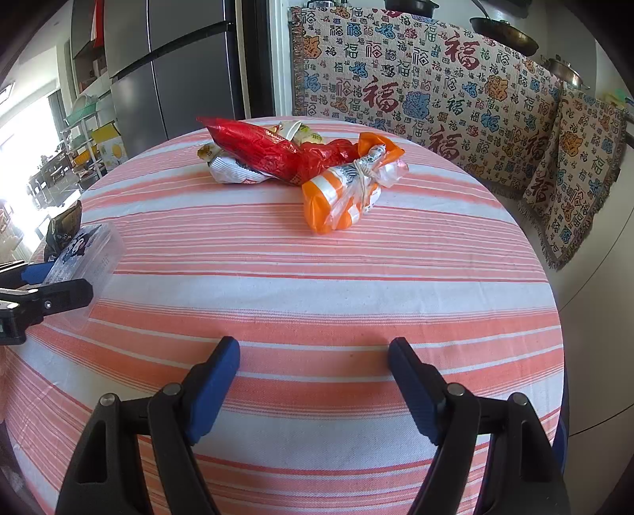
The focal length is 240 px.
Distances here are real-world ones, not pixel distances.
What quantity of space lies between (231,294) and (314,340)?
5.5 cm

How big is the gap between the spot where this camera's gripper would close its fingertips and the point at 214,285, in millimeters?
67

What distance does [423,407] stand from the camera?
0.069 metres

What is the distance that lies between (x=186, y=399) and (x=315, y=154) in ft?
0.581

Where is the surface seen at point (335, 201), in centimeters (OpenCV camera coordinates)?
(1.5, -4.5, 14.6)

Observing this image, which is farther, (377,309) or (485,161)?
(485,161)

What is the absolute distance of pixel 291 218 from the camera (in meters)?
0.181

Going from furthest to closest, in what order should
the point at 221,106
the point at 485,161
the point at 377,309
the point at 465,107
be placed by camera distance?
the point at 221,106, the point at 485,161, the point at 465,107, the point at 377,309

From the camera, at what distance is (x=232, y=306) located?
0.426 ft

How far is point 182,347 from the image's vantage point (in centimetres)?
11.2

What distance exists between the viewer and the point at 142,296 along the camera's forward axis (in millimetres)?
132

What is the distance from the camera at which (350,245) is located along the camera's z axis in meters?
0.162

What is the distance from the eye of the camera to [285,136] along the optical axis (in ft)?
0.833

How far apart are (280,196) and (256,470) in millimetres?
196

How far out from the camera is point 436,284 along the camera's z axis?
0.461 feet

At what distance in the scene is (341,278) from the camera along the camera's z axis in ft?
0.472

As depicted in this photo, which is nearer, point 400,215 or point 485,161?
point 400,215

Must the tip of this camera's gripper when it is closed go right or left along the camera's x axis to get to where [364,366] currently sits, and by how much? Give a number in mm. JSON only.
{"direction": "right", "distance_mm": 24}

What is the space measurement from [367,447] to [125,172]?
461mm

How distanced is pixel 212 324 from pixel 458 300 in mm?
147

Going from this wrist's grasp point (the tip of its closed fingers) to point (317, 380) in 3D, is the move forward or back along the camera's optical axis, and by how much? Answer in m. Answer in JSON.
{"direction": "back", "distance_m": 0.024}

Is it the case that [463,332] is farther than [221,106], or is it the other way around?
[221,106]

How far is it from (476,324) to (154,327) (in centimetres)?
19.3

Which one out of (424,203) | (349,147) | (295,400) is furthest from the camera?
(424,203)

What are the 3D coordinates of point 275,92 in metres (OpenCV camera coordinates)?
(-0.118, -0.584, 0.618)

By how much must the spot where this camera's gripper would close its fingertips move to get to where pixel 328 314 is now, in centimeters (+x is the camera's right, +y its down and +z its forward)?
(0.8, -1.5, -0.1)

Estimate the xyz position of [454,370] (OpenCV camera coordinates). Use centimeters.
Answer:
(7.5, 5.1, 10.4)
